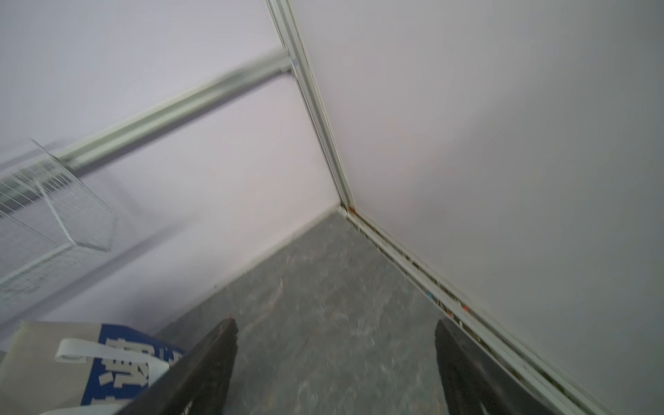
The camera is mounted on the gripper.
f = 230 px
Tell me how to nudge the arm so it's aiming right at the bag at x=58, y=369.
Left by 31.9 centimeters and down by 19.4 centimeters.
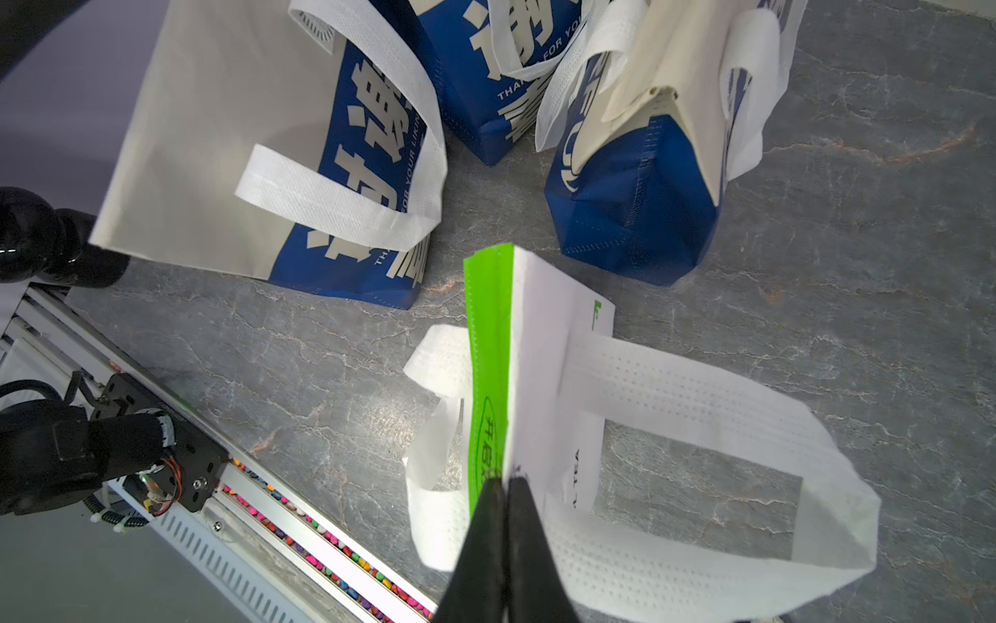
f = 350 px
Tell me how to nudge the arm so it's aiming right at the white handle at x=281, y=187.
Left by 10.9 centimeters and up by 5.9 centimeters.
